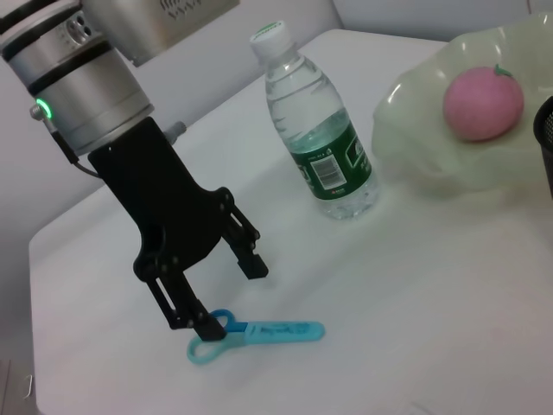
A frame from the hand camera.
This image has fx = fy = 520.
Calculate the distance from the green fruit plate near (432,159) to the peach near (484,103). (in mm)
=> 65
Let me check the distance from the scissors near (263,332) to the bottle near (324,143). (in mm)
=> 158
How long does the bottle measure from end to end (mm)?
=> 179
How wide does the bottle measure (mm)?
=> 58
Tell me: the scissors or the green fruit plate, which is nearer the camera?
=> scissors
